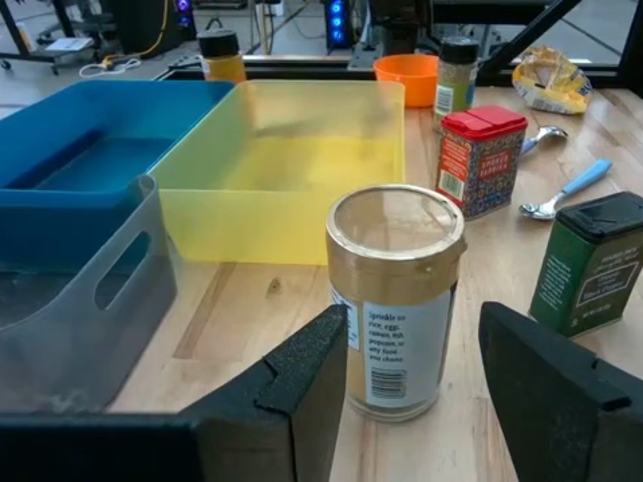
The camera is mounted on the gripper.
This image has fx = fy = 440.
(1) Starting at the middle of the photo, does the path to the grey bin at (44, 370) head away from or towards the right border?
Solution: away from
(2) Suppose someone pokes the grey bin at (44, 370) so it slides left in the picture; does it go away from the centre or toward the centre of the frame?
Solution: away from the centre
